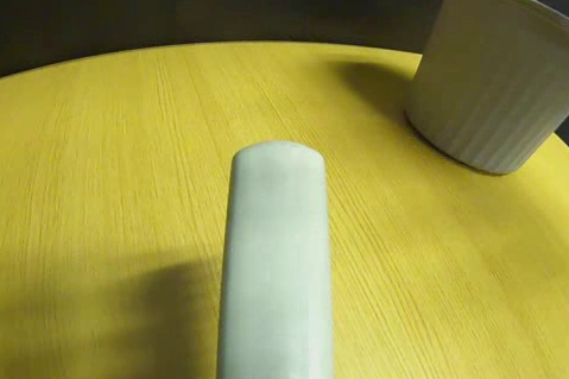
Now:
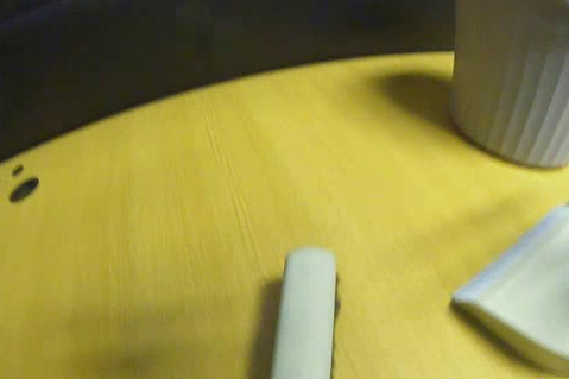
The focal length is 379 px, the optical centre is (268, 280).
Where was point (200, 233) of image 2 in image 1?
[139, 190]
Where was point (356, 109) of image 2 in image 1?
[312, 91]
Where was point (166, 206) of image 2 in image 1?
[105, 159]
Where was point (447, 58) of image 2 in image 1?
[412, 57]
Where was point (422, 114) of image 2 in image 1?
[377, 106]
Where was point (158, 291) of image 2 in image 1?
[88, 249]
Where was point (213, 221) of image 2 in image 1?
[154, 180]
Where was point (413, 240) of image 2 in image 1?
[363, 220]
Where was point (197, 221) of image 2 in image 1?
[138, 178]
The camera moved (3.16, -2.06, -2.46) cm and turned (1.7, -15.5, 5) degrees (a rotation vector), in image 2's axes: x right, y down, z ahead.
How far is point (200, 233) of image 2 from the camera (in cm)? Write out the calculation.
Same point in image 1: (139, 190)
Lens distortion: too large to triangulate
Estimated depth ≈ 34.0 cm
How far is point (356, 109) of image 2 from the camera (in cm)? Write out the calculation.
Same point in image 1: (312, 91)
Lens distortion: too large to triangulate
Estimated depth ≈ 41.1 cm
